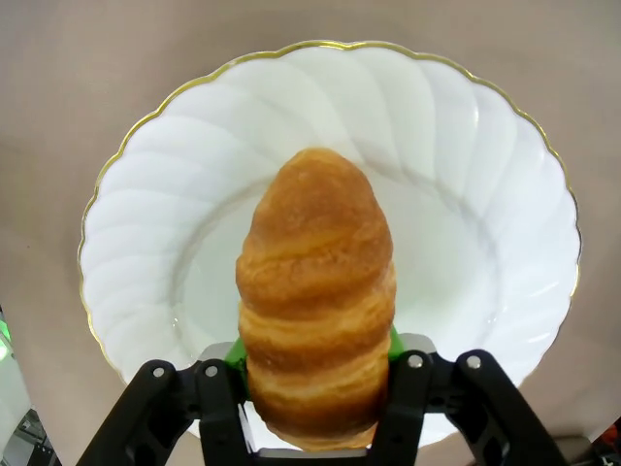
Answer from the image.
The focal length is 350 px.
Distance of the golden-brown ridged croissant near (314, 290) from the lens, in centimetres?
8.9 centimeters
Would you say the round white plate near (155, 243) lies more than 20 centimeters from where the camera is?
no
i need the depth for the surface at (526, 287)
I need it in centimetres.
13.1 centimeters
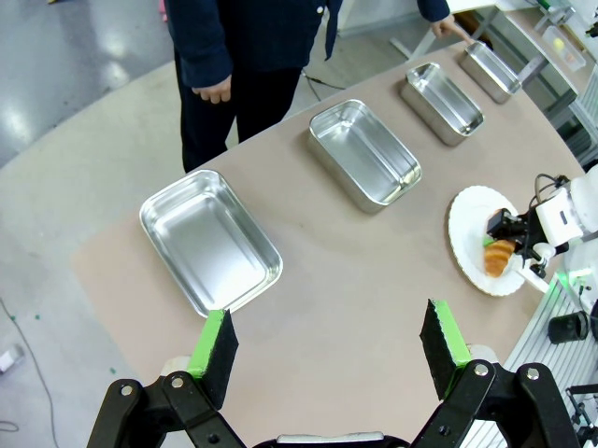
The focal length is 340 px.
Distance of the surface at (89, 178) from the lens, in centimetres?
134.5 centimeters
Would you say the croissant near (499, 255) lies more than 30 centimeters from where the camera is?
yes
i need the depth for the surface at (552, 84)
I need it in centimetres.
212.3 centimeters
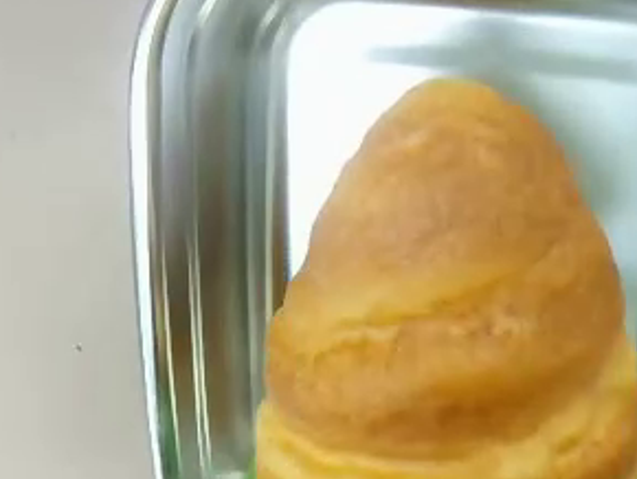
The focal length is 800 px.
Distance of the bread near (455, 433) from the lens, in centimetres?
8.9 centimeters
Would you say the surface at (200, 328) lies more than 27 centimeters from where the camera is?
no
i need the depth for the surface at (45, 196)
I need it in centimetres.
18.5 centimeters
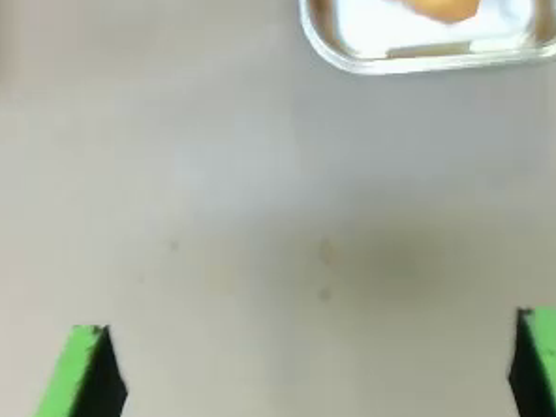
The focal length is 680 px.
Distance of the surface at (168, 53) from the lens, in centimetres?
33.2 centimeters
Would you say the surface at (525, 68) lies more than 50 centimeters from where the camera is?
no
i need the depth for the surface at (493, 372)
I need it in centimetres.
33.7 centimeters
